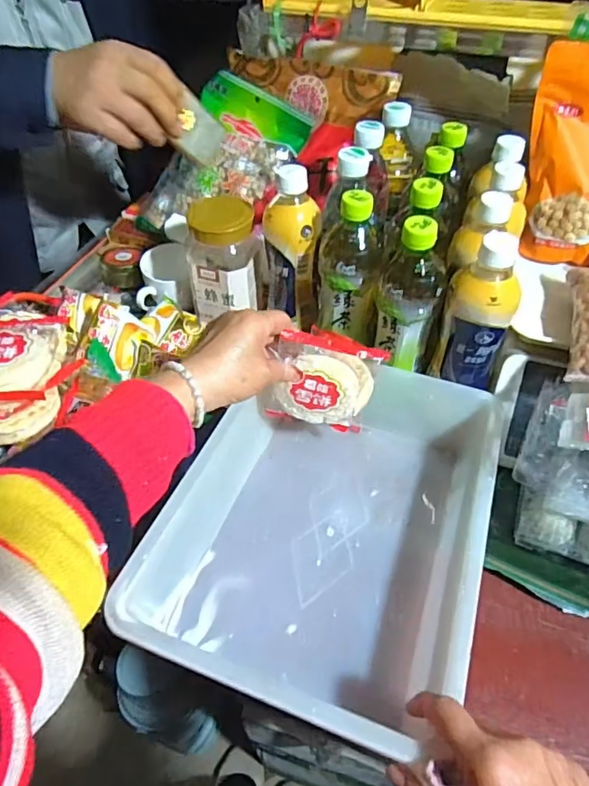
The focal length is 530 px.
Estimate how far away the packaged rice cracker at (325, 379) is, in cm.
49.4
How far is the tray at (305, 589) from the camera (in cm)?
47.5
